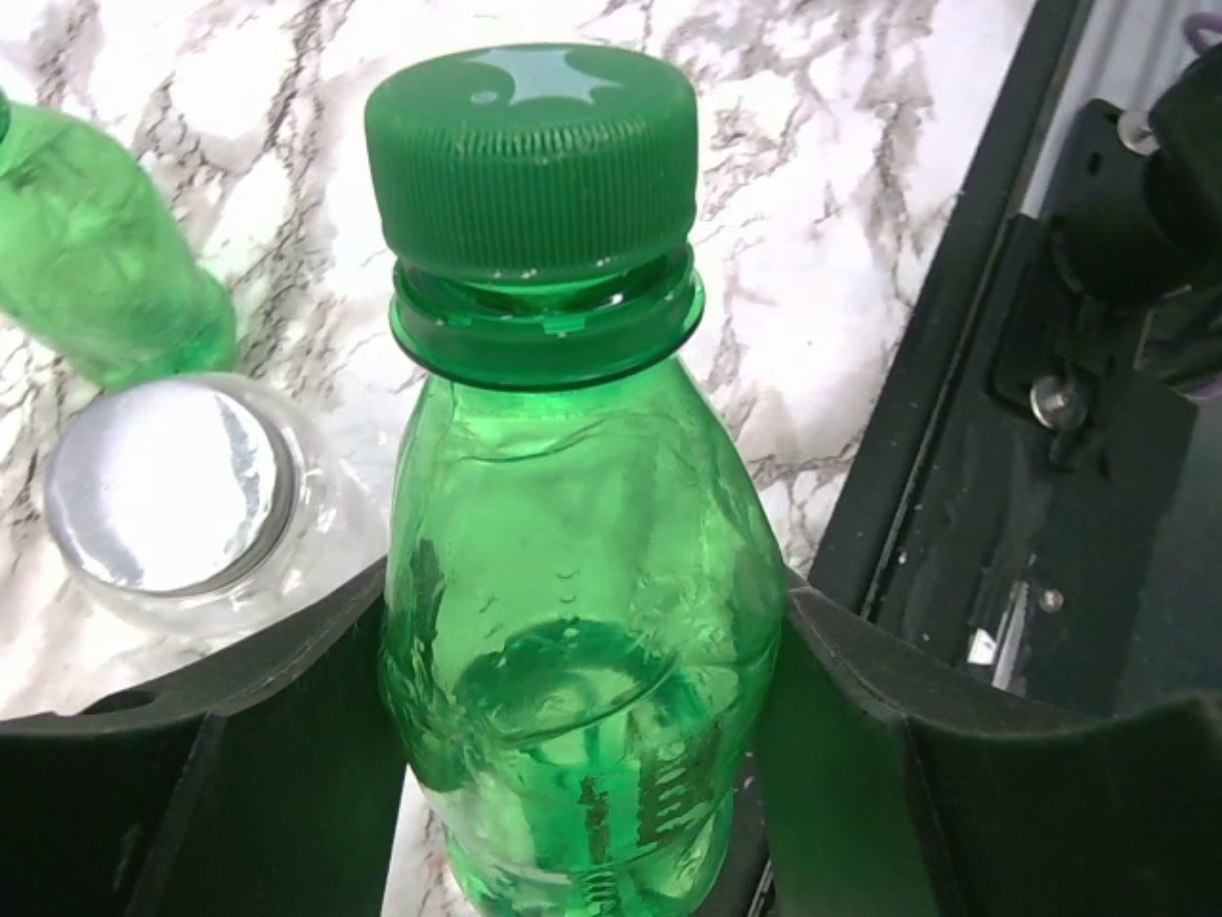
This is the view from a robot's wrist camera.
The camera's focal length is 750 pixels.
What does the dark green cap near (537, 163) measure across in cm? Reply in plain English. That'd be about 2.9 cm.
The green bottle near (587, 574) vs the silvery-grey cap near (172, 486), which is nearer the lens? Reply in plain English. Pretty sure it's the green bottle.
